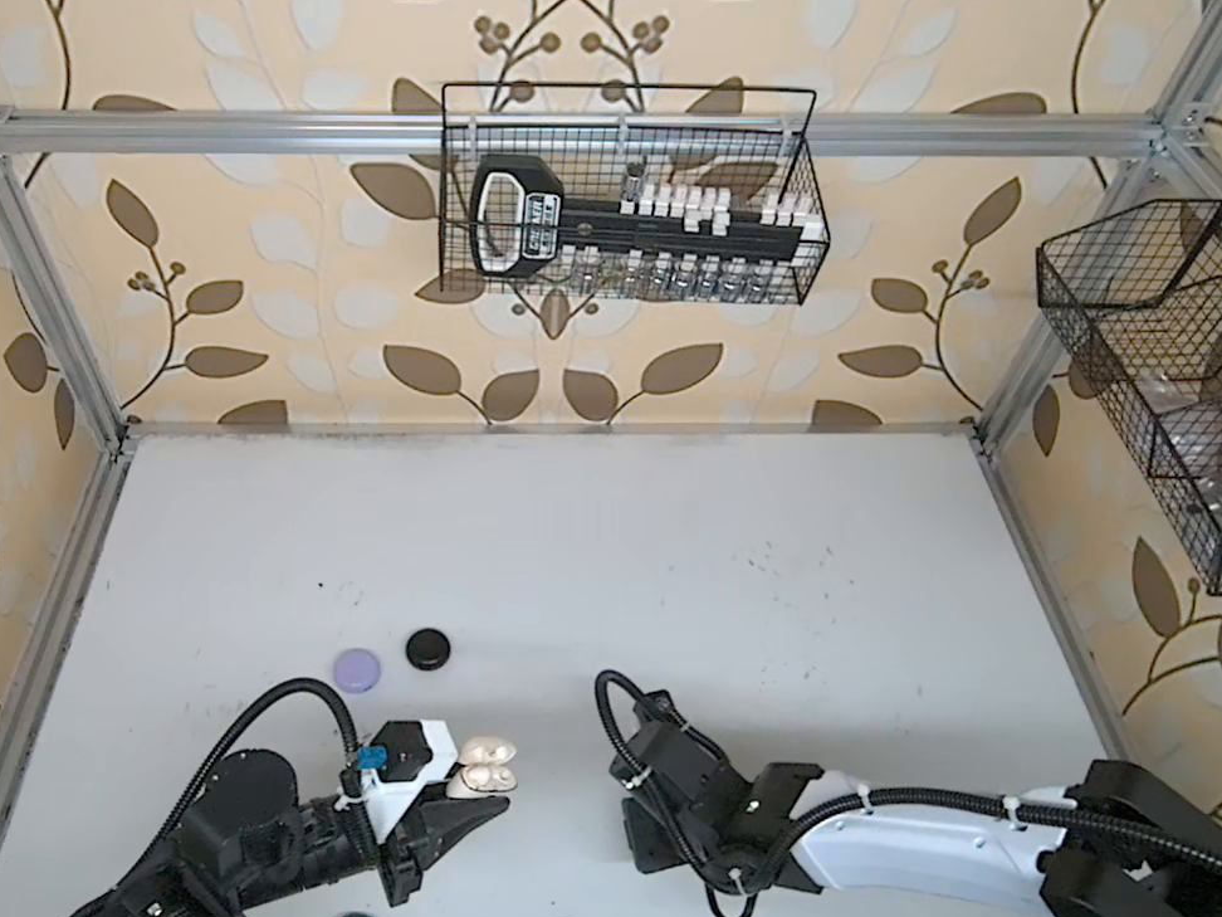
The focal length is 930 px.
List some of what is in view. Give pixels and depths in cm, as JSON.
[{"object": "black round earbud case", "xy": [426, 649], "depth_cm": 100.3}, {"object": "purple earbud case", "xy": [357, 671], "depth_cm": 99.1}]
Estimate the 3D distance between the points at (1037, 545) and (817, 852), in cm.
76.7
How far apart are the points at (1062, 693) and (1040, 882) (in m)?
0.616
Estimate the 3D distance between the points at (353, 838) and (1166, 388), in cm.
79.7
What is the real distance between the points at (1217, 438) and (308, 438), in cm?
97.1
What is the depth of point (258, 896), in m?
0.613
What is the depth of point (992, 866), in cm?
49.4
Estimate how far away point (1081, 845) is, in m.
0.481
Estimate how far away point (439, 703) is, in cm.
98.0
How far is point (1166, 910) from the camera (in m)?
0.474
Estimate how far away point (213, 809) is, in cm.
56.1
